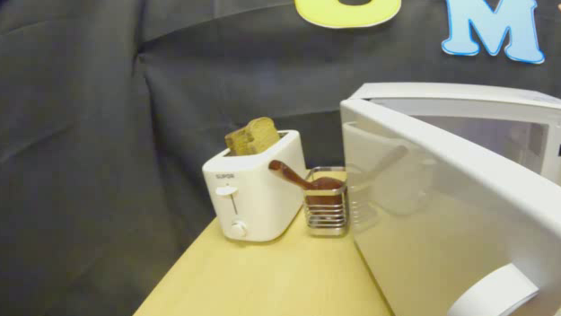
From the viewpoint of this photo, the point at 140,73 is 80.3 cm away.
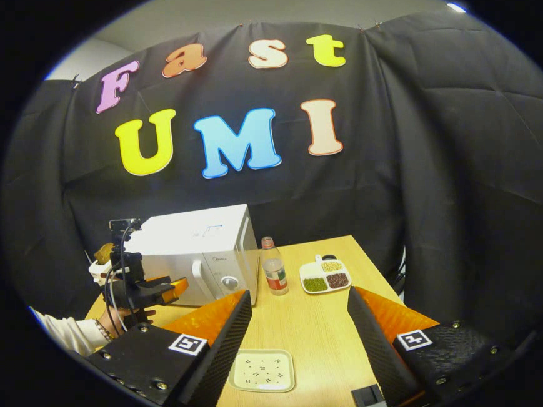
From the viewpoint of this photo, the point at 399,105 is 64.1 cm away.
